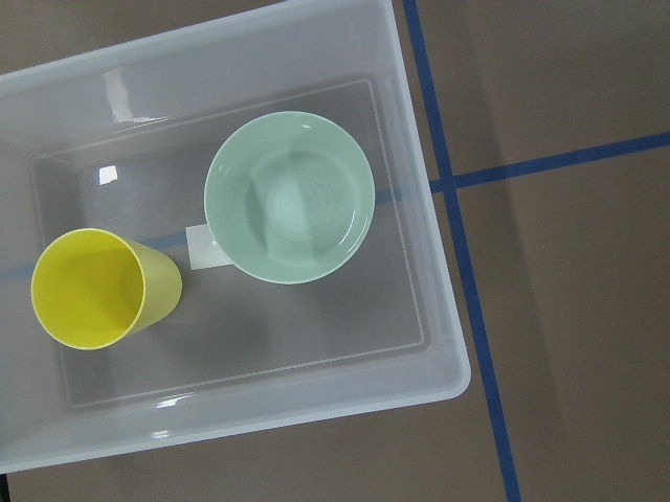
### What is the distance between the camera and pixel [600, 115]? Use a full sentence.
The z-distance from the camera to pixel [600, 115] is 14.3 inches.

### Say the depth of pixel [272, 385]. Use a full sentence.
The distance from the camera to pixel [272, 385] is 14.6 inches.

### Find the distance between pixel [253, 251] and the camera. Use a full sentence.
The depth of pixel [253, 251] is 14.6 inches.

### What depth would a depth sensor at the camera report for pixel [462, 286]? Use a full sentence.
In this image, the depth of pixel [462, 286] is roughly 14.4 inches.

